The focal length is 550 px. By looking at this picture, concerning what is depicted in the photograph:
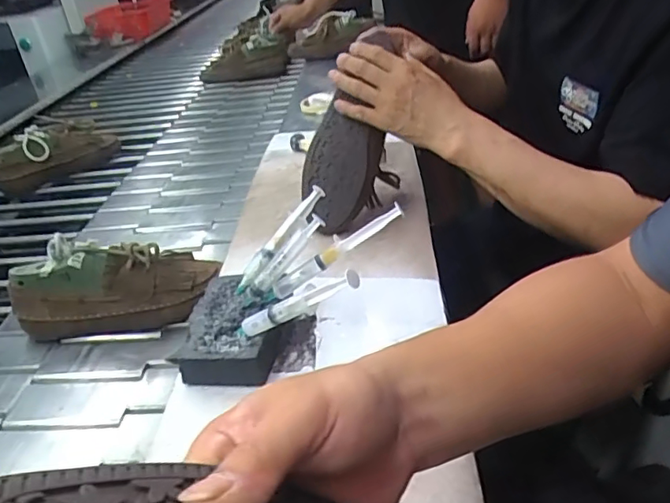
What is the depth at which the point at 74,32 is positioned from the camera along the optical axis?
7.318ft

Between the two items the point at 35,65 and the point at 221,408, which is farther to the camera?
the point at 35,65

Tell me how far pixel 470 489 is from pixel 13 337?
0.580 meters

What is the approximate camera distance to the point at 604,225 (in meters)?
0.592

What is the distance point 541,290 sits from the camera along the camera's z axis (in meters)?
0.375

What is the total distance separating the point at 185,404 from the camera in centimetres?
49.9

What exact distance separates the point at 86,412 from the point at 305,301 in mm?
280

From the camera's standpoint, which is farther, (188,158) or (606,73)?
(188,158)

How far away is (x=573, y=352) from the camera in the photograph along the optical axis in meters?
0.341

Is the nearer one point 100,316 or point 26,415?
point 26,415

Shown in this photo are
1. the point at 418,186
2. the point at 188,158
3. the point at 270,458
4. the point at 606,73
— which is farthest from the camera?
the point at 188,158

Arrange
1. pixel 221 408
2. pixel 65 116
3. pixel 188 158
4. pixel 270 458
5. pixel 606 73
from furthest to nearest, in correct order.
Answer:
1. pixel 65 116
2. pixel 188 158
3. pixel 606 73
4. pixel 221 408
5. pixel 270 458

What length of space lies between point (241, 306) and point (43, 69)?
6.953ft

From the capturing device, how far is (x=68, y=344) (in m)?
0.658

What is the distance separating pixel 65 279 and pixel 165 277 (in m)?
0.112

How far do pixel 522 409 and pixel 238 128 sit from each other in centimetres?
106.9

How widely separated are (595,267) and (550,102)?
0.414 meters

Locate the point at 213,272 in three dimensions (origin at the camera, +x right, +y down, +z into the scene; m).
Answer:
(-0.150, 0.026, 0.681)

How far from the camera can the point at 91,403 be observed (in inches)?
22.44

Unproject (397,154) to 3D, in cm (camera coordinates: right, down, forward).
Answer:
(9.7, -15.1, 85.7)

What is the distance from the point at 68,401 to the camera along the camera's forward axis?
22.72 inches

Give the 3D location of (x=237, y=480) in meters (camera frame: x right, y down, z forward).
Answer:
(-0.034, 0.081, 0.195)

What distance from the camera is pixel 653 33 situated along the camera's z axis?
22.33 inches
